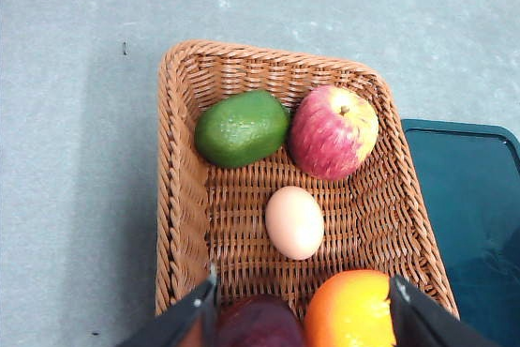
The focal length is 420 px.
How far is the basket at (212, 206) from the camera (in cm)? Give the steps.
Real span ≈ 19.7 cm
Opposite edges: (159, 178), (417, 182)
Apparent span = √((417 − 159)² + (182 − 178)²) = 258 px
Depth = focal length × real span / apparent span = 420 × 19.7 / 258 = 32.1 cm
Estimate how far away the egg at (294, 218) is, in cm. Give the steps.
Real span ≈ 5.7 cm
Opposite edges: (294, 186), (294, 259)
Apparent span = 259 − 186 = 73 px
Depth = focal length × real span / apparent span = 420 × 5.7 / 73 = 32.8 cm
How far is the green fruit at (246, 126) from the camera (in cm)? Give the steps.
Real span ≈ 7.7 cm
Opposite edges: (196, 148), (286, 110)
Apparent span = √((286 − 196)² + (148 − 110)²) = 98 px
Depth = focal length × real span / apparent span = 420 × 7.7 / 98 = 33.0 cm
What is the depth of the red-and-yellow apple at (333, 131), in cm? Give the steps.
Real span ≈ 7.7 cm
Opposite edges: (312, 174), (353, 92)
Apparent span = √((353 − 312)² + (174 − 92)²) = 92 px
Depth = focal length × real span / apparent span = 420 × 7.7 / 92 = 35.2 cm
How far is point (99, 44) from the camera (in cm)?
39.0
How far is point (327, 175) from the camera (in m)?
0.351
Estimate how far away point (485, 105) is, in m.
0.522
